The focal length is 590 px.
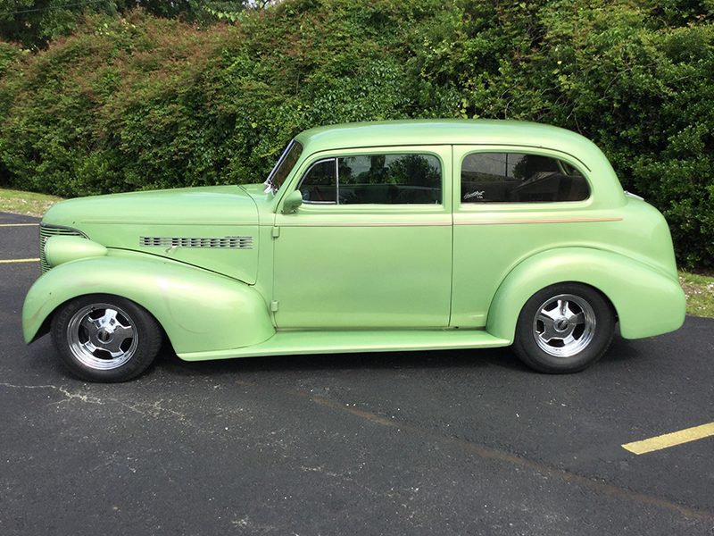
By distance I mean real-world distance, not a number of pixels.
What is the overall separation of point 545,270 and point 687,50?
454cm

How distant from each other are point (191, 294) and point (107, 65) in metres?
12.1

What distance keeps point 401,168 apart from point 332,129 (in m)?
0.64

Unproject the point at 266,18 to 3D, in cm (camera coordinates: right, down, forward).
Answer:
(-167, -459, 1093)

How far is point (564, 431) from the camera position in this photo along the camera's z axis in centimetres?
358

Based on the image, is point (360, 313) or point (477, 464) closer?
point (477, 464)

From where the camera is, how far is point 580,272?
4.23 m

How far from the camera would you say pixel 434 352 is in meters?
4.87

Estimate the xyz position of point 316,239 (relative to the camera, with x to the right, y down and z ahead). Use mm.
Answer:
(-290, -201, 4250)

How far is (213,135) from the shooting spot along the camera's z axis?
11023mm

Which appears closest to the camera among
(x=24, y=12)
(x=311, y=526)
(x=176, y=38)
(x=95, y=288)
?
(x=311, y=526)

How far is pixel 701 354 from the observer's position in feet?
15.7

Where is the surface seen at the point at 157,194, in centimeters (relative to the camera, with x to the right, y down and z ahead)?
(-155, -57, 463)

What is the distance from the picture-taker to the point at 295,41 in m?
10.5

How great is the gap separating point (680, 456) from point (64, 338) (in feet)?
12.9

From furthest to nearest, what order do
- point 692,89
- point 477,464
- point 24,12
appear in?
point 24,12, point 692,89, point 477,464

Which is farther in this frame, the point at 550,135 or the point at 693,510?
the point at 550,135

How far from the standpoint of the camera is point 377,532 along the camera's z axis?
8.78 feet

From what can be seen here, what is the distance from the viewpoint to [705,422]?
3689mm

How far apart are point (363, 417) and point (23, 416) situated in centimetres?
211

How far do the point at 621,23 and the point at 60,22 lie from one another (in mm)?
25746

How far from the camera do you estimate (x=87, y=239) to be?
4.31 meters

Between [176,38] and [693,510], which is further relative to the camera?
[176,38]
